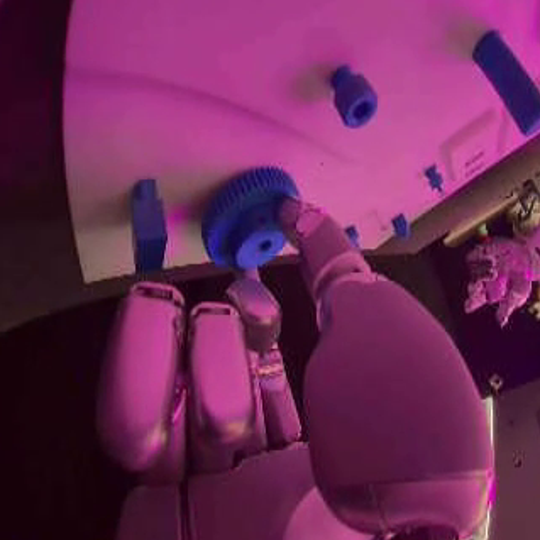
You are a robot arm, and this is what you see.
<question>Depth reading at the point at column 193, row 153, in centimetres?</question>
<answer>~9.1 centimeters</answer>
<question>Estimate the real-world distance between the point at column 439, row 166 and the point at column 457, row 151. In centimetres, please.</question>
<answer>~3.2 centimeters</answer>
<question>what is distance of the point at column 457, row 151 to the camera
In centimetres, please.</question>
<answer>~14.3 centimeters</answer>
